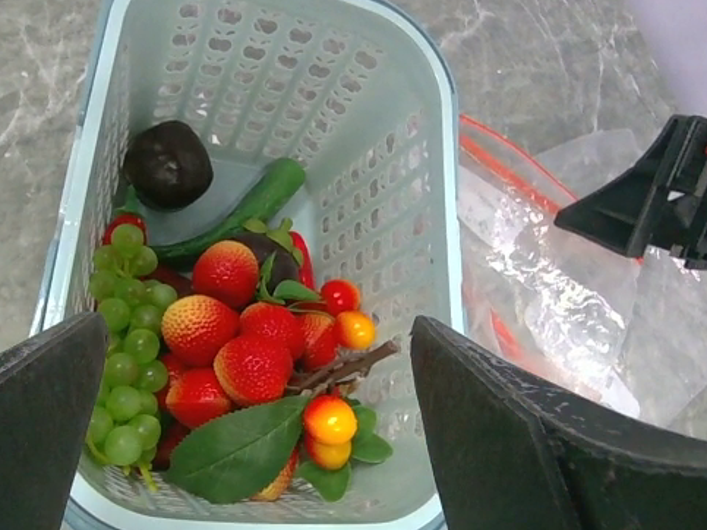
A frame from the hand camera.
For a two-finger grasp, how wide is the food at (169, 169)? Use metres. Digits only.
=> 0.054
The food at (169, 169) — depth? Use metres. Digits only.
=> 0.378
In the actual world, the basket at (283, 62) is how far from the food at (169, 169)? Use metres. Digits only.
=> 0.101
